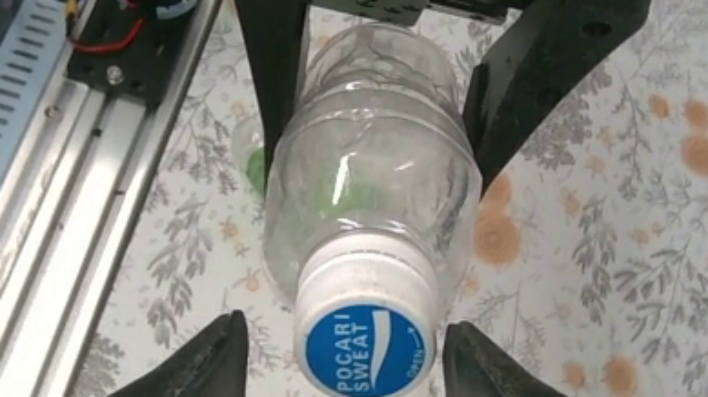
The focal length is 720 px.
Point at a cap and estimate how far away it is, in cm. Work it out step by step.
Pixel: (368, 292)
Edges: (295, 317), (437, 317)
Size in pixels = 437 − 295 = 142 px
Real size ≈ 2.9 cm
Distance = focal length × real size ÷ size in pixels = 720 × 2.9 ÷ 142 = 14.7 cm
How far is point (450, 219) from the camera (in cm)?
19.4
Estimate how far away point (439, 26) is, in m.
0.606
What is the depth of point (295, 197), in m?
0.186
